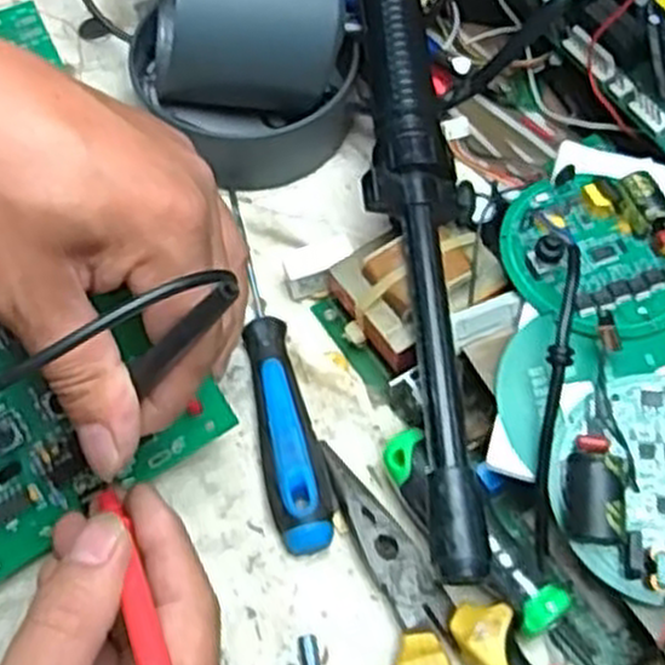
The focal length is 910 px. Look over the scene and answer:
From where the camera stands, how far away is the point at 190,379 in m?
0.277

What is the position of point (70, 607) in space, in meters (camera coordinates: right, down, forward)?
(-0.075, 0.077, 0.264)

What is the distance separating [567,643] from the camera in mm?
334

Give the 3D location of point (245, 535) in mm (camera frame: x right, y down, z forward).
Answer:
(-34, 74, 348)

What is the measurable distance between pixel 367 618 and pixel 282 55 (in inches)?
8.90

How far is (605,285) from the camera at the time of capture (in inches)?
13.67

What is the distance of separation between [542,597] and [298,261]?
15.6cm

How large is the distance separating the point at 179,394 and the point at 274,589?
0.308 feet

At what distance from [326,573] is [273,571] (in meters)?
0.019

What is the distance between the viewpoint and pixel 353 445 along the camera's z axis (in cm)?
36.8

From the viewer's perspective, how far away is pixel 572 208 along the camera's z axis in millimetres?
362

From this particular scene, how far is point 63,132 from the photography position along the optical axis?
24.0 cm

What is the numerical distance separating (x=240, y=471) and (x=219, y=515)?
0.059 feet

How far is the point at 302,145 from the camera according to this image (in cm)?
42.5

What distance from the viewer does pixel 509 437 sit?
331 millimetres

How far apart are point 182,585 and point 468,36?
32.8cm

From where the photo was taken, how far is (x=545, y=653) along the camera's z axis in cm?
33.4

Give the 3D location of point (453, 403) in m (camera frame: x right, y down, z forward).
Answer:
(0.040, 0.023, 0.326)
